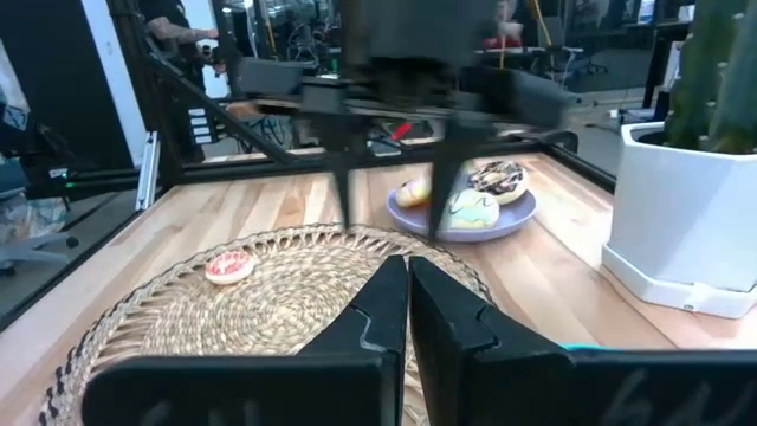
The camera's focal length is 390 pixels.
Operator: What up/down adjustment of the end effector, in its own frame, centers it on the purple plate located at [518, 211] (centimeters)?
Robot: 11.8 centimeters down
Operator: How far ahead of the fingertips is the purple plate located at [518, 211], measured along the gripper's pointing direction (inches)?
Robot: 14.9 inches
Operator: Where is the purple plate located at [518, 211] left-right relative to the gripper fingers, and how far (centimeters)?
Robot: 17.3 centimeters to the right
